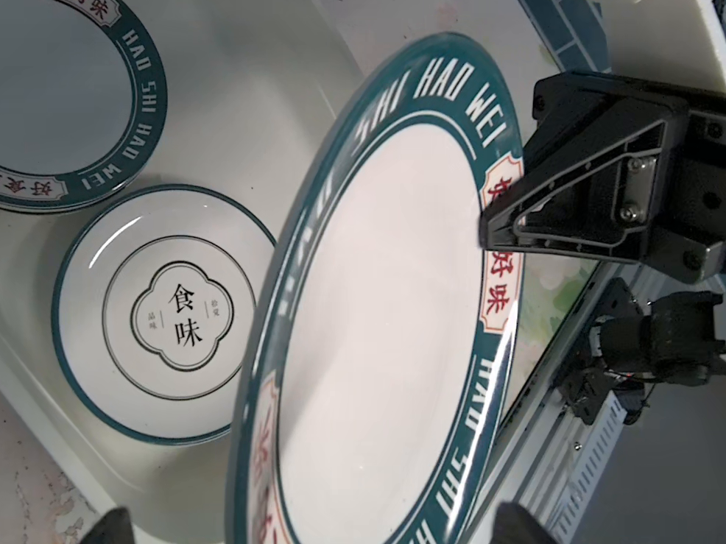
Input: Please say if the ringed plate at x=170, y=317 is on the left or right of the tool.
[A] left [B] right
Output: [A] left
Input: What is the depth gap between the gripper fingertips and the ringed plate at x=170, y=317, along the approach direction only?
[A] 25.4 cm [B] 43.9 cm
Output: [A] 25.4 cm
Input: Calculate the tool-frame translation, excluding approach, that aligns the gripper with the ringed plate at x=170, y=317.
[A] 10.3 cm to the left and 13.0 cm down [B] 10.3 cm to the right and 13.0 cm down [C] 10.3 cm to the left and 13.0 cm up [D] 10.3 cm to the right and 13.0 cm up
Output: [A] 10.3 cm to the left and 13.0 cm down
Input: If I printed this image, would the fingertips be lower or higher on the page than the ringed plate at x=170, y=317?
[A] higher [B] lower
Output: [B] lower
